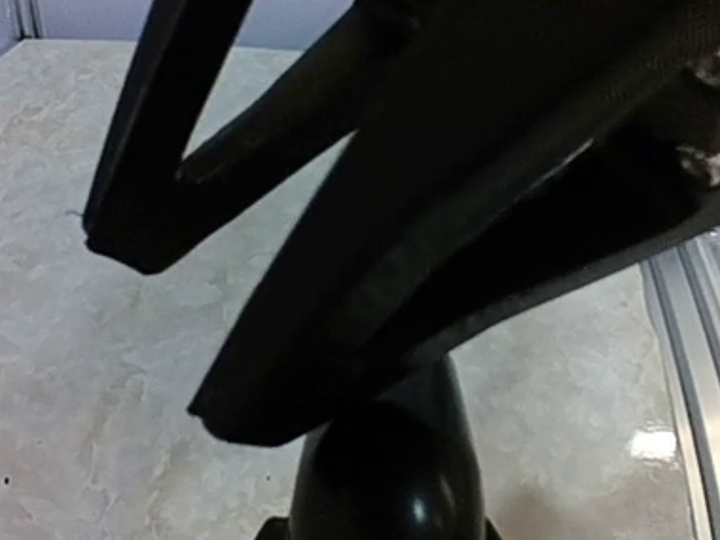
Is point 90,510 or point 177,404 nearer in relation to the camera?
point 90,510

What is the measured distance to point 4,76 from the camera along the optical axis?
2.132ft

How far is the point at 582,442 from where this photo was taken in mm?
337

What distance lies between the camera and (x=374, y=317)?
0.202 feet

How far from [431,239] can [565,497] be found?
0.990ft

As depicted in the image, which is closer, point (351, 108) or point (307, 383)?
point (307, 383)

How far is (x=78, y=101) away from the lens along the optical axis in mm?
602

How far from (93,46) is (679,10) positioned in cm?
79.4

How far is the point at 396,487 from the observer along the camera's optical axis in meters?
0.07

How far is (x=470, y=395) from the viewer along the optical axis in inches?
14.22

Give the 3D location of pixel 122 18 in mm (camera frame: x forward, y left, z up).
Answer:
(768, 317, 328)

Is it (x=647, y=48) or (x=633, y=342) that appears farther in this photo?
(x=633, y=342)

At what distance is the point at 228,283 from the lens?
0.42m

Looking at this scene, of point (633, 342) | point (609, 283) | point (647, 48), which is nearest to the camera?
point (647, 48)

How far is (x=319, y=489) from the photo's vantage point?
77 millimetres

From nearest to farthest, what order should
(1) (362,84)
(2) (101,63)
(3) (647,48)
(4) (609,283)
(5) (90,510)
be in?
(3) (647,48)
(1) (362,84)
(5) (90,510)
(4) (609,283)
(2) (101,63)

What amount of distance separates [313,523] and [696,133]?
0.209 feet

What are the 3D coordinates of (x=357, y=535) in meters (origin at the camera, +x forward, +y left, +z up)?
(0.071, 0.000, -0.031)

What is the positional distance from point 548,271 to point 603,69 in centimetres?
3.6

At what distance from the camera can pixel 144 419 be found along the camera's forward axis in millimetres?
339

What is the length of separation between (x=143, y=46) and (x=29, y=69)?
71.8 cm

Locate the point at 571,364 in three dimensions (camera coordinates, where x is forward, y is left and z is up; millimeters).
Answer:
(378, -128, -59)

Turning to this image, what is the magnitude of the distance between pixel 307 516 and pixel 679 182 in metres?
0.06
